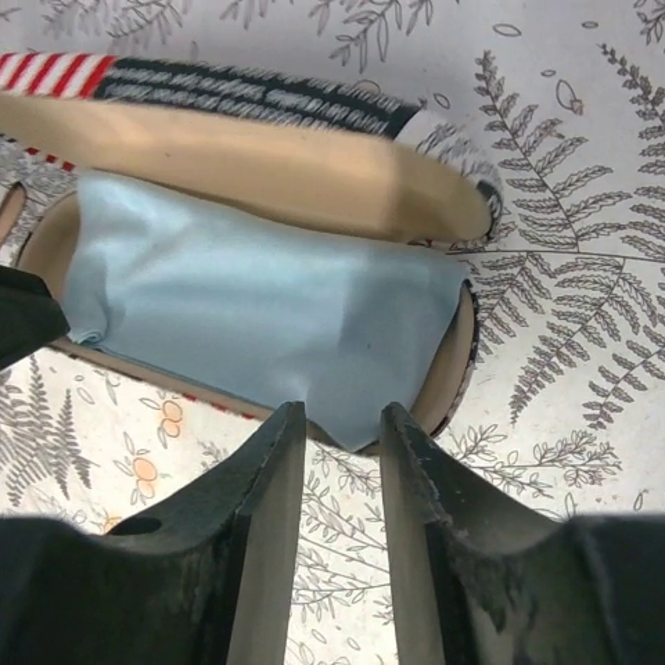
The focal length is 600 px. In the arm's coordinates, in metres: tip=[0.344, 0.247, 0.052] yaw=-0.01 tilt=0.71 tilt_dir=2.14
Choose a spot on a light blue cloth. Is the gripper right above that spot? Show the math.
Light blue cloth: pixel (270, 311)
Going straight down, the gripper lands at: (367, 390)
Offset right in the picture ≈ -0.032 m
Offset up in the picture ≈ 0.018 m
Picture right, in the arm's axes = (cos(yaw), sin(yaw)) = (cos(-0.01), sin(-0.01)) = (1.000, -0.010)
Picture up, in the arm's axes = (-sin(yaw), cos(yaw)) = (0.010, 1.000)
Move = offset right · picture right + offset up · picture up = -0.032 · (1.000, -0.010) + 0.018 · (0.010, 1.000) = (-0.032, 0.018) m
Goal = tip + move = (0.344, 0.247) + (-0.032, 0.018) = (0.312, 0.265) m
Distance to move = √((-0.032)² + 0.018²) = 0.037 m
Lined up (within 0.02 m)? 0.037 ≥ 0.02, so no
